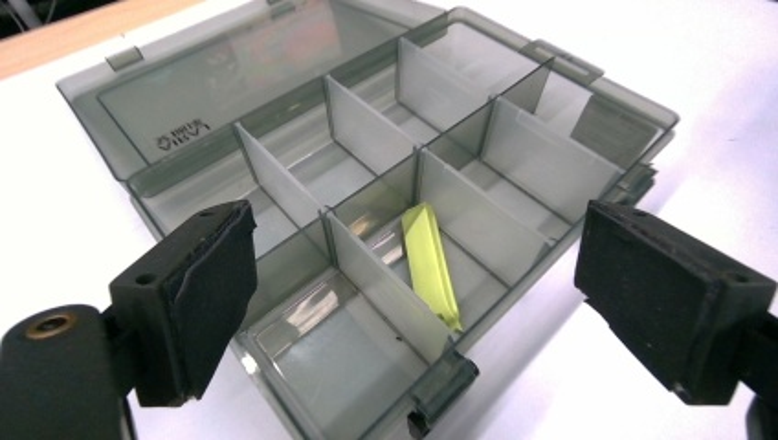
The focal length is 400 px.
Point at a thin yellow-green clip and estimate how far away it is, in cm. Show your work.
Position in the image: (430, 279)
Edges: (412, 274), (445, 266)
Size in the image = √((445 - 412)² + (274 - 266)²) = 34 px
Real size ≈ 1.5 cm
Depth = focal length × real size / size in the image = 400 × 1.5 / 34 = 17.6 cm
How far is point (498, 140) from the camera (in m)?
0.195
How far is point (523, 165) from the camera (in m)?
0.193
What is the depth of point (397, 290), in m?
0.133
